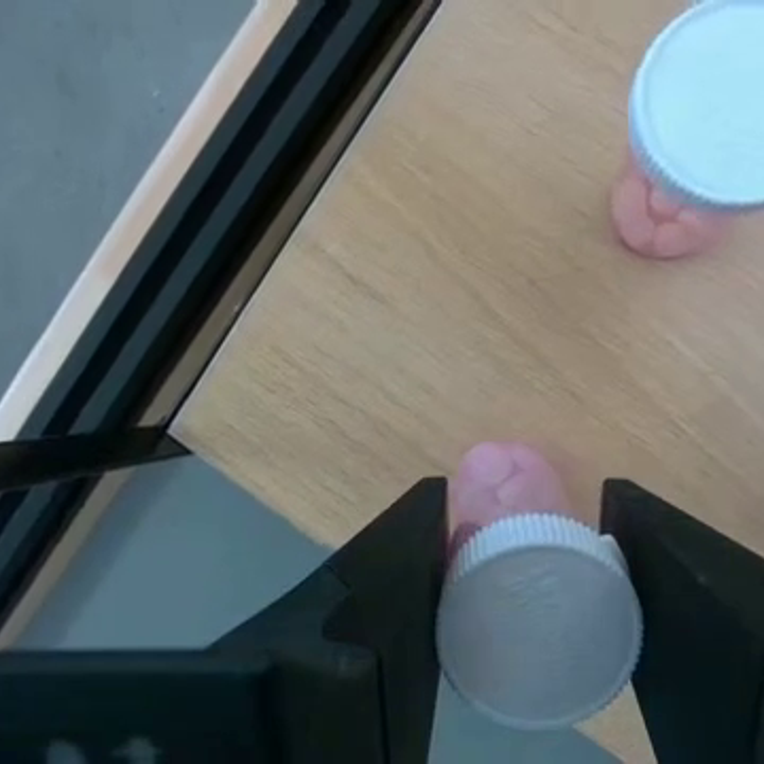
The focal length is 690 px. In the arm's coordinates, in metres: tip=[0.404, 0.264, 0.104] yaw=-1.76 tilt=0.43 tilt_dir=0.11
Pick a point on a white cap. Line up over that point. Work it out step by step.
White cap: pixel (540, 612)
Spot straight below the gripper: (527, 508)
Offset right in the picture ≈ 0.003 m
Offset up in the picture ≈ -0.009 m
Picture right, in the arm's axes = (cos(yaw), sin(yaw)) = (cos(-1.76), sin(-1.76)) = (-0.188, -0.982)
Picture up, in the arm's axes = (-sin(yaw), cos(yaw)) = (0.982, -0.188)
Move = offset right × picture right + offset up × picture up = 0.003 × (-0.188, -0.982) + (-0.009) × (0.982, -0.188) = (-0.009, -0.001) m
Goal = tip + move = (0.404, 0.264) + (-0.009, -0.001) = (0.395, 0.263) m
Length of the move = √((-0.009)² + (-0.001)²) = 0.009 m
Lined up already (within 0.02 m)? 0.009 < 0.02, so yes
